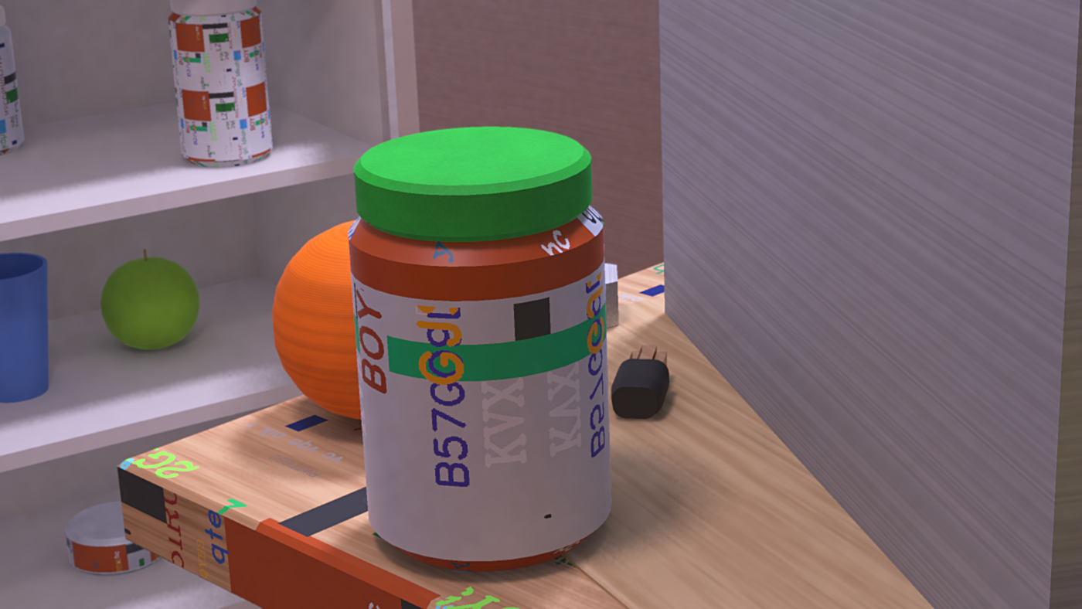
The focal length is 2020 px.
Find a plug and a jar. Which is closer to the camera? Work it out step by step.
Plug: at (641, 384), depth ~ 63.9 cm
Jar: at (481, 345), depth ~ 51.9 cm
Comparison: 51.9 < 63.9
Answer: jar
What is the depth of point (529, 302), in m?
0.518
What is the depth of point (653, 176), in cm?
424.3
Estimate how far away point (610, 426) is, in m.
0.638
